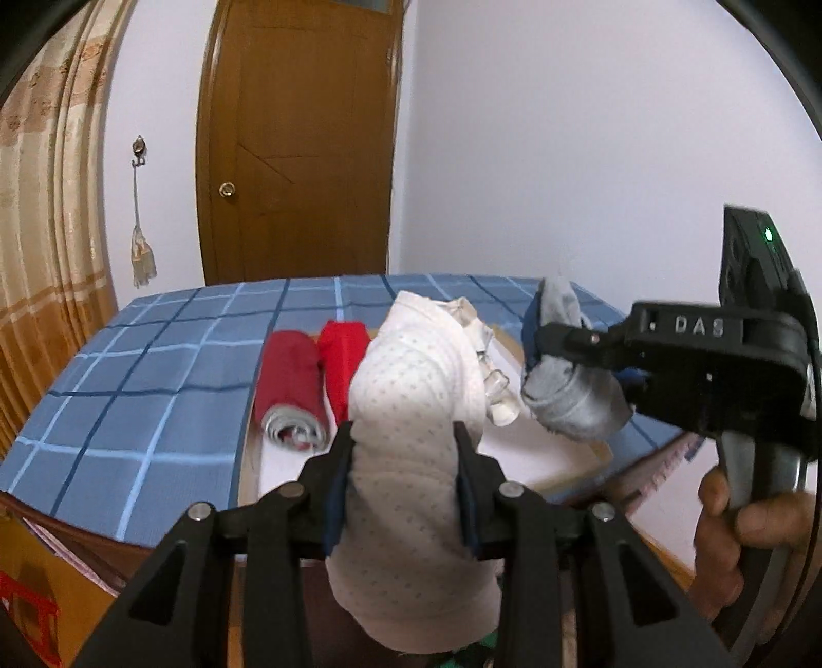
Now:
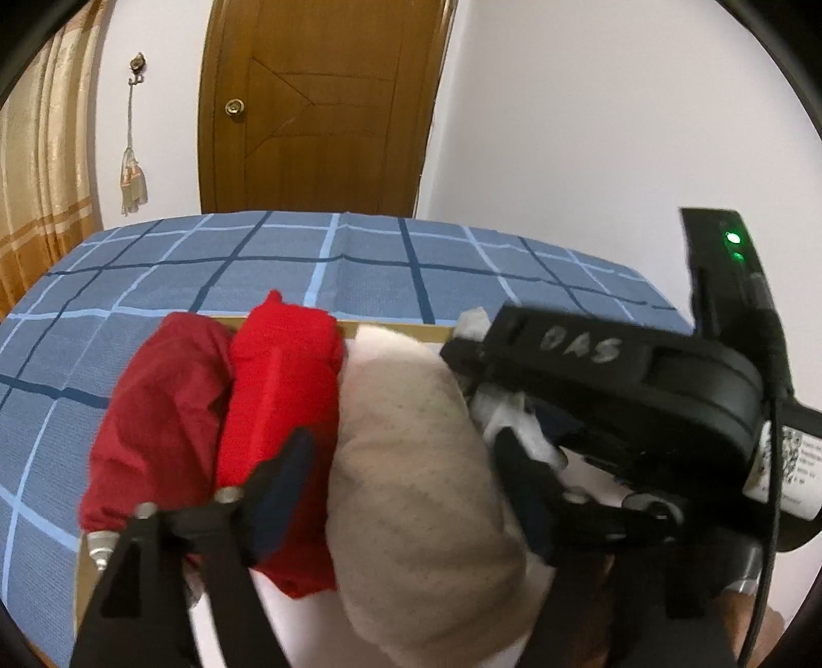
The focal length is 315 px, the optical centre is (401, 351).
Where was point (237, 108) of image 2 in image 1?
[230, 191]
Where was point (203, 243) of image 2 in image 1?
[250, 302]
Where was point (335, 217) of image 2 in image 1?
[336, 279]
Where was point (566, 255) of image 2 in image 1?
[505, 284]
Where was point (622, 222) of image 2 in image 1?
[553, 248]
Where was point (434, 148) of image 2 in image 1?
[397, 211]
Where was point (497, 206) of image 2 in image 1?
[454, 255]
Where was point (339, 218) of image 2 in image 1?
[339, 280]
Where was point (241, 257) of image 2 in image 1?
[284, 309]
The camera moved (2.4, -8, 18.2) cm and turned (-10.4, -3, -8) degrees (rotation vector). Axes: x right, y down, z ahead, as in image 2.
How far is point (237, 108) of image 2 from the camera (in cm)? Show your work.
Match in image 1: (230, 191)
Lens distortion: too large to triangulate
Depth by eye: about 71.6 cm
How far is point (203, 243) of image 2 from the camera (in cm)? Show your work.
Match in image 1: (250, 302)
Lens distortion: too large to triangulate
Depth by eye: about 32.6 cm
